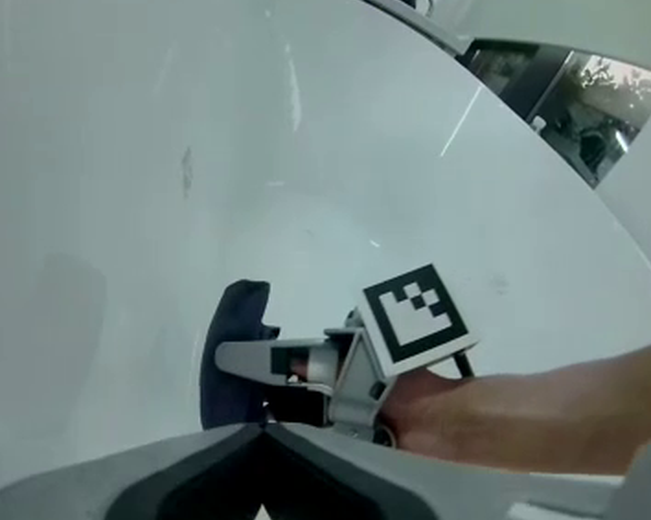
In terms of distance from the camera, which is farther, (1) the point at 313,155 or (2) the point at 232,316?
(1) the point at 313,155

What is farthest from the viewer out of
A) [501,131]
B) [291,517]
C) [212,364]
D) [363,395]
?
[501,131]

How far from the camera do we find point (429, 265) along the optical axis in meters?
0.187

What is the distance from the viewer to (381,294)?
0.591 feet

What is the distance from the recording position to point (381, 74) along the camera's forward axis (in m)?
0.750

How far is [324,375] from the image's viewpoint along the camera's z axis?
0.183 meters

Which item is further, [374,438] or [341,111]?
[341,111]

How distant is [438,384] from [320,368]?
81 mm

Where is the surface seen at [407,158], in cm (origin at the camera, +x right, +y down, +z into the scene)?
(22.7, -27.6, 75.4)

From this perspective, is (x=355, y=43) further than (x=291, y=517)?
Yes

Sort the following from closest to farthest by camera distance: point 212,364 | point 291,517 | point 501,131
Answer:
point 291,517, point 212,364, point 501,131

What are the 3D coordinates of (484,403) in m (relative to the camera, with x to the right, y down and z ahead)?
(0.104, 0.086, 0.155)

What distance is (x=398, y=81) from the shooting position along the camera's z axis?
2.472 ft

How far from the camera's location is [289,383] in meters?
0.184

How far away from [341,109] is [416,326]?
0.743 m

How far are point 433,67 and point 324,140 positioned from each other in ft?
1.337

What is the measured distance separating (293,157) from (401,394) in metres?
0.682

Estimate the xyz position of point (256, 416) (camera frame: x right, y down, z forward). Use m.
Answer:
(-0.055, 0.132, 0.206)

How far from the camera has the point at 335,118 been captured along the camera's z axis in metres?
0.751

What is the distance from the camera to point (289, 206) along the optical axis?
0.708 meters

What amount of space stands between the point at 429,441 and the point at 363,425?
49 millimetres

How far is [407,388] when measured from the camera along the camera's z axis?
174 millimetres

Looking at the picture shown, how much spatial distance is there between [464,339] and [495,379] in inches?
1.71
